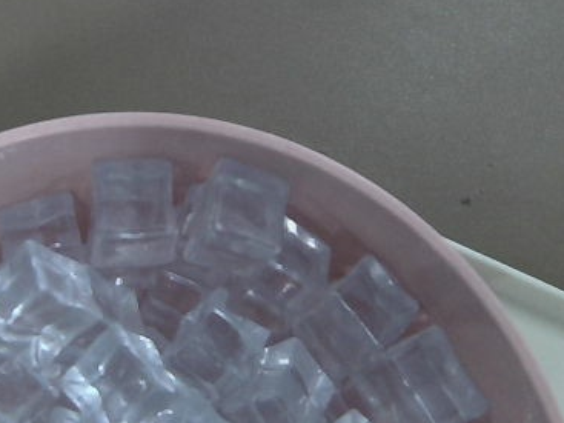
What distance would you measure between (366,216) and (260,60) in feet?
0.380

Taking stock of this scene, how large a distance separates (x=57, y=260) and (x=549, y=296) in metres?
0.176

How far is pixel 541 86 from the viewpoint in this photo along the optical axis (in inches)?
11.03

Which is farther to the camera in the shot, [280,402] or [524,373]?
[280,402]

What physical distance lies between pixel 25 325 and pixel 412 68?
171 mm

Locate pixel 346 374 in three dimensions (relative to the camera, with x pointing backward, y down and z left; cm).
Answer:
(-19.9, 4.4, -1.7)

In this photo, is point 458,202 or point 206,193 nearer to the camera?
point 206,193

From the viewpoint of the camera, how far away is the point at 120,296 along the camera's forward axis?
7.78 inches

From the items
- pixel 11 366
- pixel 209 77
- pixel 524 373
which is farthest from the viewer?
pixel 209 77

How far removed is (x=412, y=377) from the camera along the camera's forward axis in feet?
0.632

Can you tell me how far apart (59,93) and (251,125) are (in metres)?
0.075

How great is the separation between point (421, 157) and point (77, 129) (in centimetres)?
14.9

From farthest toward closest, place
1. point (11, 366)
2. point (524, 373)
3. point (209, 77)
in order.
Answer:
point (209, 77), point (11, 366), point (524, 373)

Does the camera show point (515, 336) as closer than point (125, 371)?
Yes

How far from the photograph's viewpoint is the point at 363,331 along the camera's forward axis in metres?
0.196

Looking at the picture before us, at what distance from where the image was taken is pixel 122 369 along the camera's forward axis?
193 mm

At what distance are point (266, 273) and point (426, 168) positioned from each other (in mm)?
104

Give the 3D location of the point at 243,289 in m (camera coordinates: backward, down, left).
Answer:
(-0.200, 0.022, 0.011)

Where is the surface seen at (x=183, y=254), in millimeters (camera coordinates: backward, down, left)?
(-195, 12, 27)

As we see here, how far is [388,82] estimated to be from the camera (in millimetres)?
275

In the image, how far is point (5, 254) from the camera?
0.192 m

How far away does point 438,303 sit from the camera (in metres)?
0.182

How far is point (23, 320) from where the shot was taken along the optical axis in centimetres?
19.0
